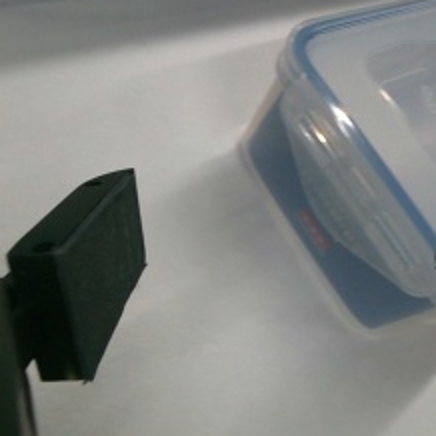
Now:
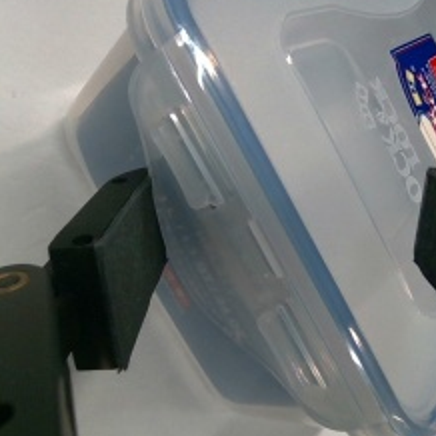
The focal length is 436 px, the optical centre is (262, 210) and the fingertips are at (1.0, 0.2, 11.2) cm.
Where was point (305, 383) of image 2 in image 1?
[401, 268]
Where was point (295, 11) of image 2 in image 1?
[375, 49]
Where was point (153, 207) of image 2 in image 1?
[298, 180]
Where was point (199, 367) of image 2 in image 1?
[337, 299]
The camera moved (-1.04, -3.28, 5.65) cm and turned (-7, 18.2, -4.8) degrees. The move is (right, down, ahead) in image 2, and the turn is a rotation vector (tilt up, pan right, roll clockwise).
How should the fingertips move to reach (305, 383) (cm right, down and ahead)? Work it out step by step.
Match in image 1: (401, 268)
Lens distortion: small
Corrected for the turn = (401, 268) rotated by (7, -18.2, 4.8) degrees = (255, 218)
Parallax in y = 218 - 383 = -165 px
Pixels from centre = 218 - 210 = 8 px
Depth = (focal length * move down - pixels from centre * move ahead) / parallax = (436 * (-3.28) - 8 * 5.65) / (-165) = (-1430.08 - 45.2) / (-165) = -1475.28 / (-165) = 8.9 cm
Right of the camera = (x - centre x) * depth / focal length = (305 - 262) * 8.9 / 436 = 0.9 cm
Down from the camera = (y - centre y) * depth / focal length = (383 - 210) * 8.9 / 436 = 3.5 cm
From the fingertips = (right, down, depth) - fingertips = (0.9, 3.5, 8.9) - (1.0, 0.2, 11.2) = (-0.1, 3.3, -2.3) cm
Between the fingers? no
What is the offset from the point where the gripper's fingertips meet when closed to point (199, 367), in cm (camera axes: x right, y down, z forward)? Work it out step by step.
Match in image 1: (337, 299)
Lens distortion: small
Corrected for the turn = (337, 299) rotated by (7, -18.2, 4.8) degrees = (192, 244)
Parallax in y = 244 - 367 = -123 px
Pixels from centre = 244 - 210 = 34 px
Depth = (focal length * move down - pixels from centre * move ahead) / parallax = (436 * (-3.28) - 34 * 5.65) / (-123) = (-1430.08 - 192.1) / (-123) = -1622.18 / (-123) = 13.2 cm
Right of the camera = (x - centre x) * depth / focal length = (199 - 262) * 13.2 / 436 = -1.9 cm
Down from the camera = (y - centre y) * depth / focal length = (367 - 210) * 13.2 / 436 = 4.8 cm
From the fingertips = (right, down, depth) - fingertips = (-1.9, 4.8, 13.2) - (1.0, 0.2, 11.2) = (-2.9, 4.6, 2.0) cm
Between the fingers? no
